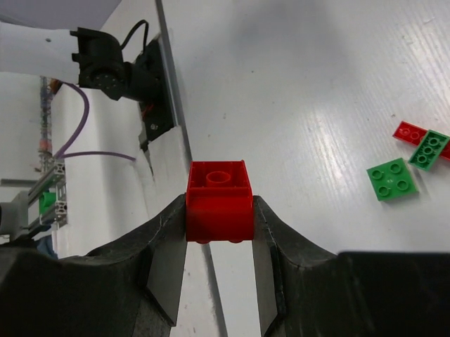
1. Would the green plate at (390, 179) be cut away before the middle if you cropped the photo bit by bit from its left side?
no
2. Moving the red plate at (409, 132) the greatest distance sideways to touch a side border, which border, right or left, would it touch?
left
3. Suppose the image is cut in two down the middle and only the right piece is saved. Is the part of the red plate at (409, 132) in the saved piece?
yes
